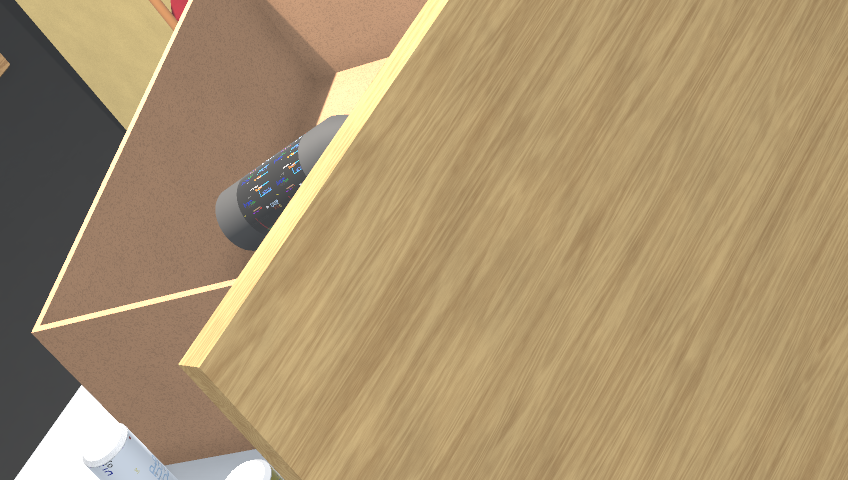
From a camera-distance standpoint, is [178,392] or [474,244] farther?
[178,392]

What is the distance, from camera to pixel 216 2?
90.06 inches

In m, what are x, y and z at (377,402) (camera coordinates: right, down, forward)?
(-0.030, 0.106, 1.280)

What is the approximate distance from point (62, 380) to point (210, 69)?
163.8cm

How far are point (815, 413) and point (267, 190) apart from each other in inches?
26.83

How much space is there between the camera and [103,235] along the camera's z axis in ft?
6.688

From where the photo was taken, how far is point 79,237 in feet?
6.597

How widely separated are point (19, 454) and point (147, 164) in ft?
5.497

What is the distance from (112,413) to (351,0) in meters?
0.604

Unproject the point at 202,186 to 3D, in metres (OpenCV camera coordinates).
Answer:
(-0.247, -0.060, 2.196)

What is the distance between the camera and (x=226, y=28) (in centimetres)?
229.4

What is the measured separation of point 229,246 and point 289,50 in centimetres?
30.3

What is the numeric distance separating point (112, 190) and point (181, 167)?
0.125 m

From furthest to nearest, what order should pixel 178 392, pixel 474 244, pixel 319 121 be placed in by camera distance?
pixel 319 121, pixel 178 392, pixel 474 244

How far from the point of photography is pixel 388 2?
231.0 centimetres

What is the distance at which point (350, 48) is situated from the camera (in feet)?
7.807

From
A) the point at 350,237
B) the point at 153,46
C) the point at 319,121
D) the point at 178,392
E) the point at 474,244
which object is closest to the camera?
the point at 350,237

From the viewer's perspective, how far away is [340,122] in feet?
6.629

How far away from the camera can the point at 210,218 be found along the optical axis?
7.205ft

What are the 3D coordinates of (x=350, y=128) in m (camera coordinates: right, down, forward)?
(-0.047, -0.072, 1.267)

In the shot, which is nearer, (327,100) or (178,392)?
(178,392)

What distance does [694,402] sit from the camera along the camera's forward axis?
1.530m

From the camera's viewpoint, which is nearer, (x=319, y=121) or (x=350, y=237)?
(x=350, y=237)
